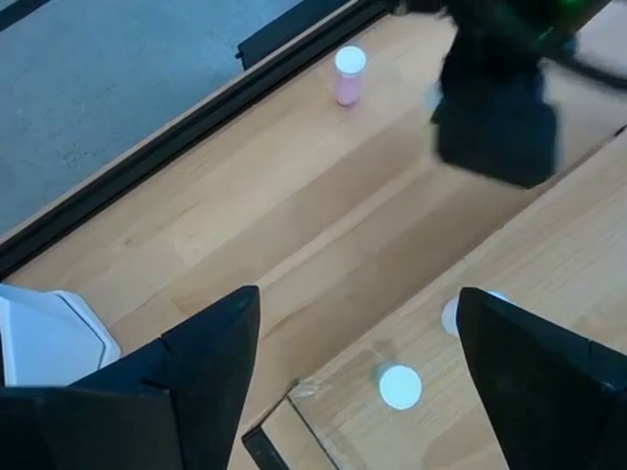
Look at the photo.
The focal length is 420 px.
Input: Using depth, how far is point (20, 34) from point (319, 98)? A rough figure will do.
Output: Approx. 1497 mm
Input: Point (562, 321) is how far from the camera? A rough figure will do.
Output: Approx. 331 mm
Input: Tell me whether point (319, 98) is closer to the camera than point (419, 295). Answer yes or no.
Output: No
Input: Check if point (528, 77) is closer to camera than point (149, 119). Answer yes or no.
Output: Yes
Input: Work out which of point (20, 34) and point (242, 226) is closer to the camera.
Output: Point (242, 226)
